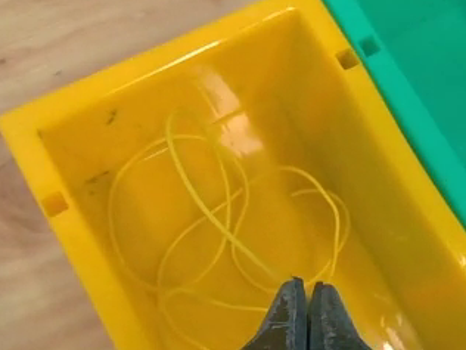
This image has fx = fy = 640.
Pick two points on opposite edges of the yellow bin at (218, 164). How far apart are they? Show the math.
Actual size ≈ 11.7 cm
Edges: (112, 337), (424, 172)
Apparent size = √((424 − 112)² + (337 − 172)²) = 353 px
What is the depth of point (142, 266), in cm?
27.4
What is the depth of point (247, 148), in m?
0.293
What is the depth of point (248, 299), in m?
0.281
